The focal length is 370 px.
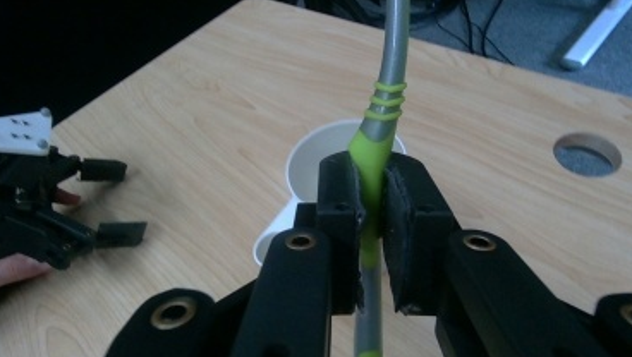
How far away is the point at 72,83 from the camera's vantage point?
98.3 cm

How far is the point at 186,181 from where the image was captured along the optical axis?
39.6 cm

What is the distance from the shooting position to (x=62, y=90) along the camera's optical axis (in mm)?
971

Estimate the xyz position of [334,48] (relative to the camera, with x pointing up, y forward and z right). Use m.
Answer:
(0.170, 0.483, 0.024)

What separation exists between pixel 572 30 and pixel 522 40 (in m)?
0.178

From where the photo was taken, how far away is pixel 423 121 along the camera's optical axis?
37.0 centimetres

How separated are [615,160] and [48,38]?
112.2cm

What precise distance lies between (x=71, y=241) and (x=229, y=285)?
0.129 metres

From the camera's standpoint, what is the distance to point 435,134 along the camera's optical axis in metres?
0.356

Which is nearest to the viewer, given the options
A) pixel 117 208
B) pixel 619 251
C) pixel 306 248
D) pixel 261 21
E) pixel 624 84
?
pixel 306 248

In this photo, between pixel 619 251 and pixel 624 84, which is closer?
pixel 619 251

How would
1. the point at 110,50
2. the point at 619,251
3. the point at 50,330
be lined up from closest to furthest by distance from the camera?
the point at 619,251, the point at 50,330, the point at 110,50

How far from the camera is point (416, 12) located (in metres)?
1.576

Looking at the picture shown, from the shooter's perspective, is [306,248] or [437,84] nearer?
[306,248]

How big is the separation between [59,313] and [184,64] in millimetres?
350

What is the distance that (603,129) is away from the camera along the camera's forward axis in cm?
31.5

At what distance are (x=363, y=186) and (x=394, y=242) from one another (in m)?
0.019

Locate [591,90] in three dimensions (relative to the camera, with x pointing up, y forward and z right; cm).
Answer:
(8.5, 34.4, 26.6)

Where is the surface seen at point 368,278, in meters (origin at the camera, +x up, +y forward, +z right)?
(-0.028, 0.104, 0.015)

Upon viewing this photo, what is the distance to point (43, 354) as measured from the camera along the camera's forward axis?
308mm

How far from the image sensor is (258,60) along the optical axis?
50.1 centimetres

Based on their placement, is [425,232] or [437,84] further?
[437,84]

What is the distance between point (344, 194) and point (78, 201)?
39.7cm
